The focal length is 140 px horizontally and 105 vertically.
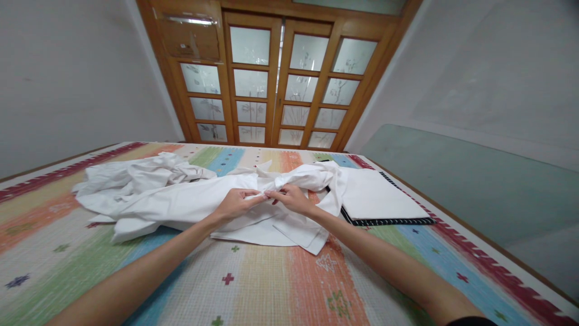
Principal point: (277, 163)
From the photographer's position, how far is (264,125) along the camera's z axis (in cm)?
211.5

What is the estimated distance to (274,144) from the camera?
2.409m

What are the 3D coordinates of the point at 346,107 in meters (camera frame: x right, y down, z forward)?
(0.952, -1.036, 1.944)

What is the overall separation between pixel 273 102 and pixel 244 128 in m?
0.659

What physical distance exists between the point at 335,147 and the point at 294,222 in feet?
7.504

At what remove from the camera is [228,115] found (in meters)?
1.965

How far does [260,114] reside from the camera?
202.5cm

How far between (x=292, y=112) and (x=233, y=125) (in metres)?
0.902

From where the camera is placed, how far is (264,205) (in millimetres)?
430

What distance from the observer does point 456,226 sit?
0.436 metres

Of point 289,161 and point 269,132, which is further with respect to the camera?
point 269,132

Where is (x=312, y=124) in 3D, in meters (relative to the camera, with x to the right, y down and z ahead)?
(0.534, -0.798, 2.128)

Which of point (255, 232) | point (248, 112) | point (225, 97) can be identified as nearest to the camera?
point (255, 232)

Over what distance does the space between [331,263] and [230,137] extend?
234.3cm

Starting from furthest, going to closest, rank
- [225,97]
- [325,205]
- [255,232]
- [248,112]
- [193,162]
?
1. [248,112]
2. [225,97]
3. [193,162]
4. [325,205]
5. [255,232]

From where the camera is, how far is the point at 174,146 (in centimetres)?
80.0

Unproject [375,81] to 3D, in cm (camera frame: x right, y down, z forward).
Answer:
(118.7, -132.4, 169.7)

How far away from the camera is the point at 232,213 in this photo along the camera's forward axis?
287mm

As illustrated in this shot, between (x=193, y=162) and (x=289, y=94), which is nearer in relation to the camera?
(x=193, y=162)

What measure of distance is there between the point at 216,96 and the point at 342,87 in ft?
5.331

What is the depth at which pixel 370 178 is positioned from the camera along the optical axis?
0.567 metres

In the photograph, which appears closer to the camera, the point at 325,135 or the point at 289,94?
the point at 289,94

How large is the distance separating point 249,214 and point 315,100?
2.109m
